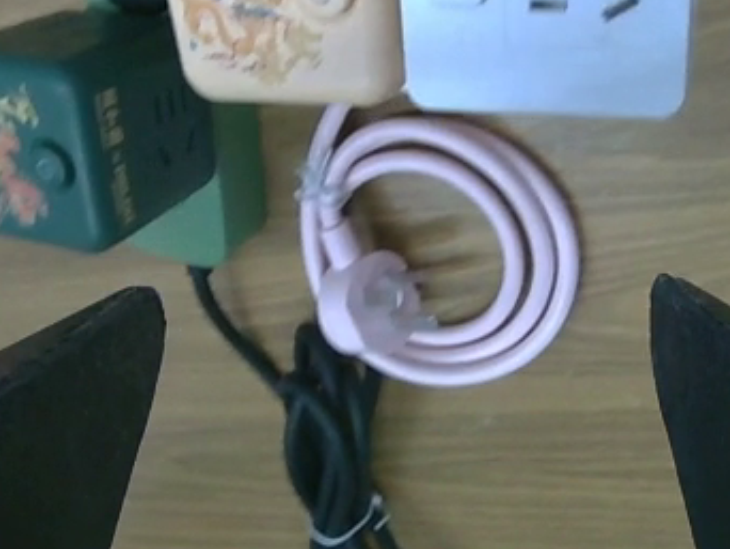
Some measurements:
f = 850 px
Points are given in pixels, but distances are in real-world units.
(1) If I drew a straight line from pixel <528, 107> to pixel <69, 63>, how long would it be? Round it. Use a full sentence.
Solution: The actual distance between pixel <528, 107> and pixel <69, 63> is close to 12 cm.
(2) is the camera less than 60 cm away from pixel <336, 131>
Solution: Yes.
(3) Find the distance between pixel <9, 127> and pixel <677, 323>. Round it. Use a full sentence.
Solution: A string stretched from pixel <9, 127> to pixel <677, 323> would measure 18 cm.
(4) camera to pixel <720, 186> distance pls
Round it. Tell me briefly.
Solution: Pixel <720, 186> sits 25 cm from the camera.
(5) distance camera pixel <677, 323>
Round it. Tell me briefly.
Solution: Pixel <677, 323> lies at roughly 13 cm from the camera.
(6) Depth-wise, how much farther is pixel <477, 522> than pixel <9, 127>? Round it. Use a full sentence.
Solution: How much farther pixel <477, 522> is than pixel <9, 127> from the camera: 13 cm.
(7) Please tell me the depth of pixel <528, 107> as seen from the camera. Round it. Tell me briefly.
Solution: The photo places pixel <528, 107> at a depth of 17 cm.
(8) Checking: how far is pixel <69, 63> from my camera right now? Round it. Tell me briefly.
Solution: The z-distance from the camera to pixel <69, 63> is 22 cm.
